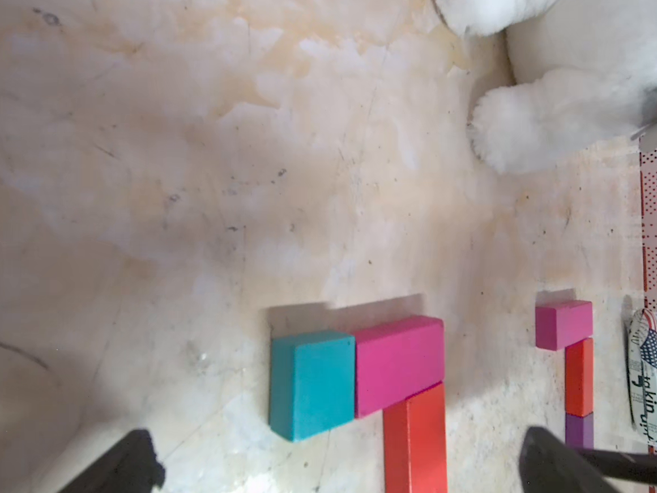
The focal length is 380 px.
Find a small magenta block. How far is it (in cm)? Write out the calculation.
Position in the image: (564, 319)
Edges: (562, 303), (565, 347)
Span in the image = sqrt((565 - 562)^2 + (347 - 303)^2) = 44 px
Physical span: about 3.2 cm
Depth = focal length * physical span / span in the image = 380 * 3.2 / 44 = 27.6 cm
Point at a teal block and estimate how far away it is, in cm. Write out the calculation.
Position in the image: (312, 386)
Edges: (270, 385), (355, 386)
Span in the image = sqrt((355 - 270)^2 + (386 - 385)^2) = 85 px
Physical span: about 3.1 cm
Depth = focal length * physical span / span in the image = 380 * 3.1 / 85 = 13.9 cm
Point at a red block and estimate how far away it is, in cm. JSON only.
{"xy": [414, 421], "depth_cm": 17.0}
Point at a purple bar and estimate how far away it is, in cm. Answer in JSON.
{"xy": [580, 424], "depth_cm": 32.2}
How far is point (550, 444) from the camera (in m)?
0.09
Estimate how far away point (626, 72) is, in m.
0.19
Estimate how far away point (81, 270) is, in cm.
10.0
